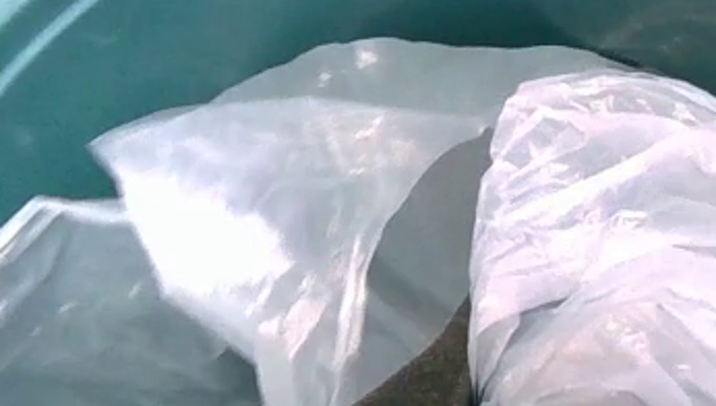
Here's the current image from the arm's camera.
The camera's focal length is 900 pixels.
- What is the true 3D distance from the spot at (x=586, y=96) to the spot at (x=311, y=320)? I need it in cm. Use a full sentence.
- The segment joining the spot at (x=586, y=96) and the spot at (x=311, y=320) has a length of 5.7 centimeters.
- From where this photo was taken, how far away is the spot at (x=280, y=251)? I need it in cm. Use a full sentence.
- Looking through the camera, the spot at (x=280, y=251) is about 15.3 centimeters away.
- Determine the distance from the spot at (x=334, y=187) to the spot at (x=280, y=251). I need it in cm. Use a full sentence.
- A straight line from the spot at (x=334, y=187) to the spot at (x=280, y=251) would be 1.4 centimeters long.
- Who's farther from the camera here, the spot at (x=104, y=92) or the spot at (x=559, y=313)? Use a full sentence.
- Checking the spot at (x=104, y=92) against the spot at (x=559, y=313), the farther from the camera turns out to be the spot at (x=104, y=92).
- Which is farther from the spot the photo was taken from, the spot at (x=79, y=328) or the spot at (x=311, y=320)? Use a full sentence.
- Between the spot at (x=79, y=328) and the spot at (x=311, y=320), the more distant from the lens is the spot at (x=79, y=328).
